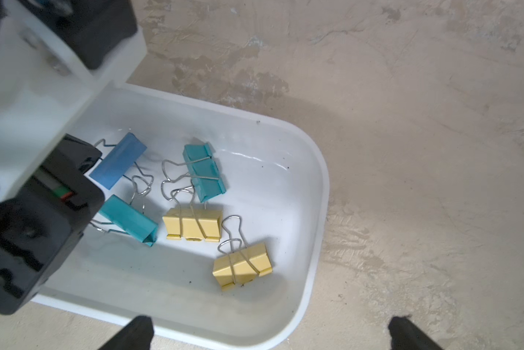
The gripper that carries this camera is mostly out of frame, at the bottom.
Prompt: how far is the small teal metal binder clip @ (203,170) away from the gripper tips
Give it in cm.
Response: Estimated at 17.9 cm.

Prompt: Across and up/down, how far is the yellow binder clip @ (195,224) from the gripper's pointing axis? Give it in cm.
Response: It's 7.4 cm left and 4.3 cm down in the gripper's frame.

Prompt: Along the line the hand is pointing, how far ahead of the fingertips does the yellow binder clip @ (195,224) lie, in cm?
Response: The yellow binder clip @ (195,224): 13.5 cm.

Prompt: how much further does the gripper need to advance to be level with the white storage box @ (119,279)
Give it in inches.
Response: 4.5 in from the fingertips.

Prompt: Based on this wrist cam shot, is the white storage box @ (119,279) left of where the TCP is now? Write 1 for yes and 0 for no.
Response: 1

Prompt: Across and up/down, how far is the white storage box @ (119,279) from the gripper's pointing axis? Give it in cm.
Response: In the gripper's frame, pointing the fingers straight at the white storage box @ (119,279) calls for a shift of 14.8 cm left and 8.9 cm down.

